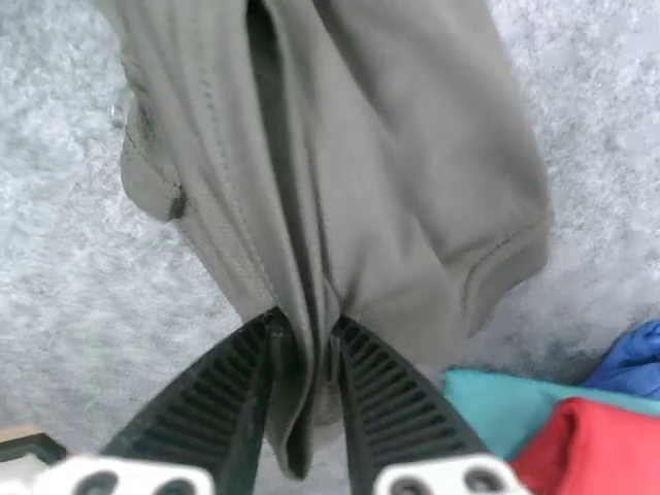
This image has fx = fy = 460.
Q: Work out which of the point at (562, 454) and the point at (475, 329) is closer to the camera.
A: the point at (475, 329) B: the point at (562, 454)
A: B
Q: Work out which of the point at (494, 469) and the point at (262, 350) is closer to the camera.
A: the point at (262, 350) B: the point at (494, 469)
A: B
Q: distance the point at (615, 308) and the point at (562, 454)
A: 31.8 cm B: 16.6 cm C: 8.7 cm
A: C
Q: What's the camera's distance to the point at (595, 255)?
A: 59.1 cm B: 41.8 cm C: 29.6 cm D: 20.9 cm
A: D
